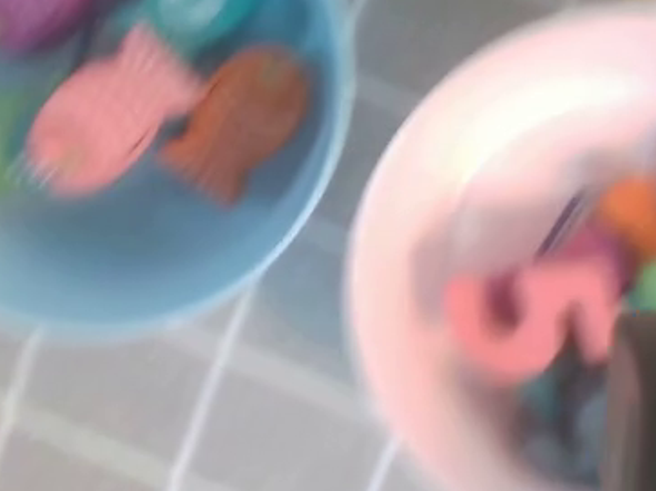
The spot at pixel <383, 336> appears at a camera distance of 24 centimeters.
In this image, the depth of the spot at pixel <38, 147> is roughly 25 centimeters.
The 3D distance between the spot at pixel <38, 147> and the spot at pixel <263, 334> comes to 8 centimeters.
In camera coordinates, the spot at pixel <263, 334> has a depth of 28 centimeters.
